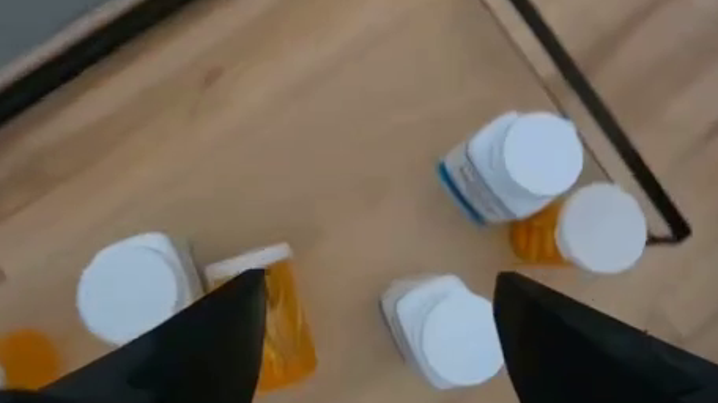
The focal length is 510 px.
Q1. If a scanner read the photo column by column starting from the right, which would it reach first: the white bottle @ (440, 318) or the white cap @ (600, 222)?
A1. the white cap

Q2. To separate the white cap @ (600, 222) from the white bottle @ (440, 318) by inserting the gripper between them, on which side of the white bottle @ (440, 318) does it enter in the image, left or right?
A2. right

